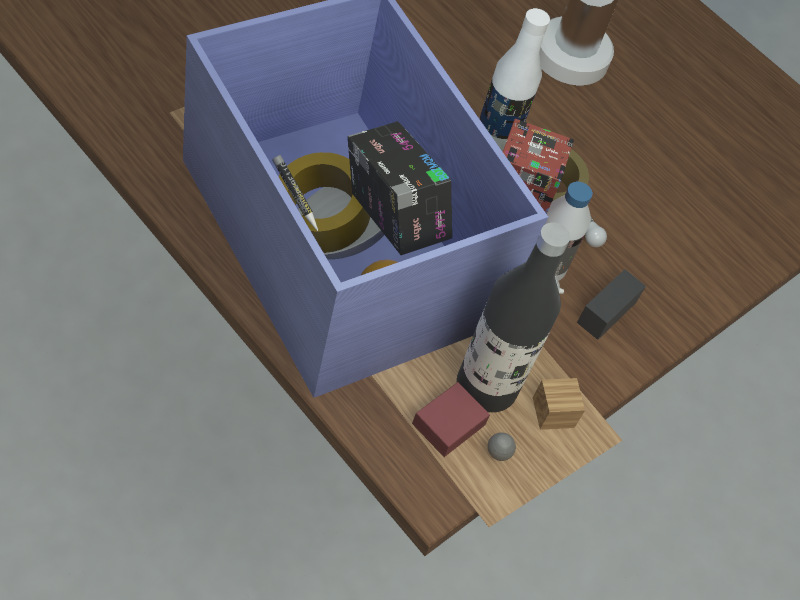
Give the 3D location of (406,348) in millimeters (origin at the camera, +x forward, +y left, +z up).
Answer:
(1427, -8, -57)

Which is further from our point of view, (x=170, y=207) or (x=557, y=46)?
(x=557, y=46)

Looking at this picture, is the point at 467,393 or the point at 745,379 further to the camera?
the point at 745,379

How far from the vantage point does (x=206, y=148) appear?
1.47m

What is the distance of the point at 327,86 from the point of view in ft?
5.19

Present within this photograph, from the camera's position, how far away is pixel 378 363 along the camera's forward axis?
142.2 cm

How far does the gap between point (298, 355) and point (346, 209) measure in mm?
177

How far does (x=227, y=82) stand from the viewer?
1479 millimetres

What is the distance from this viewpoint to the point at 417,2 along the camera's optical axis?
1810mm

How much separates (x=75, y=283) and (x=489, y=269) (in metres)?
1.30

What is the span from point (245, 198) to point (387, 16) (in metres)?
0.30

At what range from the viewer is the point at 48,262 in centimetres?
245.2

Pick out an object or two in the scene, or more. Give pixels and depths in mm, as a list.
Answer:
- ball (501, 446): 1381 mm
- bulb (595, 235): 1584 mm

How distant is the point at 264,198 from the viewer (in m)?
1.34

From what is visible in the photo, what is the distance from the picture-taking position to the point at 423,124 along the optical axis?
1.50 metres

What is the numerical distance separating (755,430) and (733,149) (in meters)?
0.94

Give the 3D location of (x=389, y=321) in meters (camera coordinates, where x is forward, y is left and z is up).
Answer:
(1.346, 0.012, -0.024)

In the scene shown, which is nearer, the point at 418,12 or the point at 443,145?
the point at 443,145
